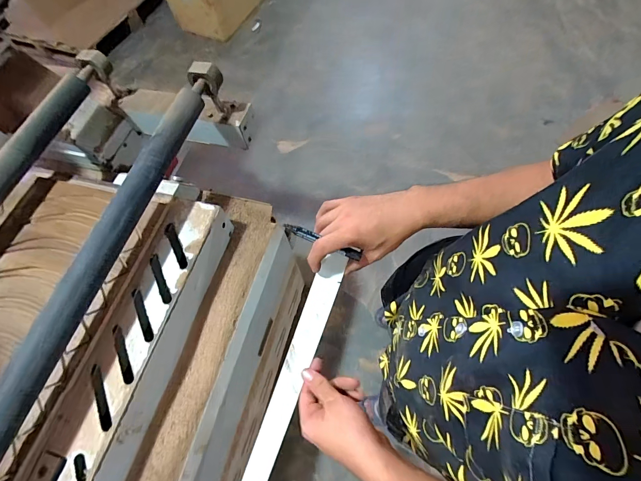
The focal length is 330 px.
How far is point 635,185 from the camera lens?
0.686ft

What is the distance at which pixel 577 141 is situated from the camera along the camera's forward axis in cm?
36.3

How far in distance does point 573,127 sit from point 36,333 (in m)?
2.208

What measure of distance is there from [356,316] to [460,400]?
113.3cm

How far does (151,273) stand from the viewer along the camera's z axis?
711 mm

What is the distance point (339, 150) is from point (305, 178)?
257mm

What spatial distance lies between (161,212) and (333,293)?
0.482 m

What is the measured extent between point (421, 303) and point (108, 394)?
23.47 inches

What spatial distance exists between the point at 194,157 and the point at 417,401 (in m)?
1.550

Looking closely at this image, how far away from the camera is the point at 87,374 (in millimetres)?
623

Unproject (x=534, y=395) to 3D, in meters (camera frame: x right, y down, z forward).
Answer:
(0.157, 0.114, 0.243)

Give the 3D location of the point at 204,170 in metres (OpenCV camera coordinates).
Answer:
(-0.592, -0.358, 1.687)

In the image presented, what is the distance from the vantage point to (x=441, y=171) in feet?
5.834

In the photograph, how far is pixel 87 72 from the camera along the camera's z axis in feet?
2.827

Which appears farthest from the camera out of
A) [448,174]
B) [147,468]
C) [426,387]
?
[448,174]

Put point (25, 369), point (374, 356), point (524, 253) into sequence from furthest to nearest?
point (374, 356) > point (25, 369) > point (524, 253)

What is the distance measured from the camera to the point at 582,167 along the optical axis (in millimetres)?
253

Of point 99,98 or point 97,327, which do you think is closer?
point 97,327

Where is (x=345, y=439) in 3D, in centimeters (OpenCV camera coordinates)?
(2.9, 23.4, 39.1)

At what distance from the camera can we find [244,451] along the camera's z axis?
40.44 inches

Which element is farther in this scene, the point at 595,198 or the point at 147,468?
the point at 147,468

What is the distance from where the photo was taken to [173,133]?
2.312 ft

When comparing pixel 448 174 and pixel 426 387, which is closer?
pixel 426 387
